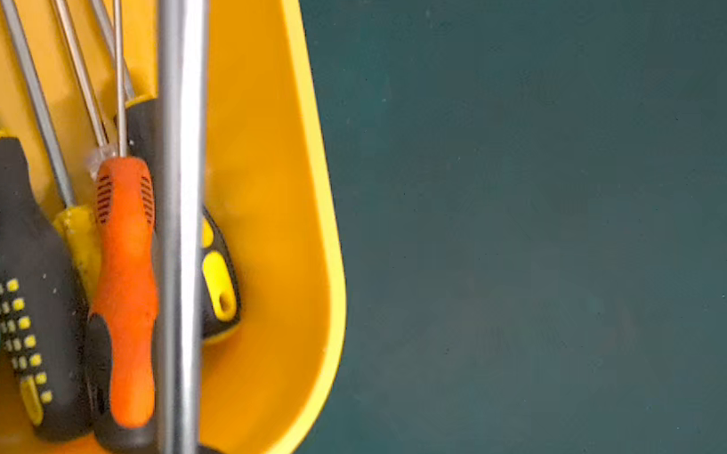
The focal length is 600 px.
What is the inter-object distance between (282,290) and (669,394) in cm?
28.8

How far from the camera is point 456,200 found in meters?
0.302

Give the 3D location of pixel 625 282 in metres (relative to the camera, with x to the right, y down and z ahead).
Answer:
(0.131, 0.030, 0.375)

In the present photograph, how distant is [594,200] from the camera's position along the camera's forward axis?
36.1cm

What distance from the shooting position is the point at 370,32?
0.899ft

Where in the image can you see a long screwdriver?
(180, 127)

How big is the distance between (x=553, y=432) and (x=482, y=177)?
12.8cm

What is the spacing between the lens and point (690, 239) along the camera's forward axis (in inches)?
16.15

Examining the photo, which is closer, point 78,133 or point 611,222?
point 78,133

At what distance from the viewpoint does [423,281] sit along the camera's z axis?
0.946ft

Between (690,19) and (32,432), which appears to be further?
(690,19)

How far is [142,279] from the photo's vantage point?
16.8cm

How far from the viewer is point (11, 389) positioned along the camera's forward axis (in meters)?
0.168

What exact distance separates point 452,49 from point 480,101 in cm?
2.7

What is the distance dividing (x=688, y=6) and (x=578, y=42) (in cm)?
9.4

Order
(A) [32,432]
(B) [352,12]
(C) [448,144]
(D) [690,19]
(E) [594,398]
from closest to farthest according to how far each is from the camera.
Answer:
1. (A) [32,432]
2. (B) [352,12]
3. (C) [448,144]
4. (E) [594,398]
5. (D) [690,19]

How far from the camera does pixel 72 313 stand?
0.166m

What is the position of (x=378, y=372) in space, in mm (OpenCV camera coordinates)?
(4, 60, 271)
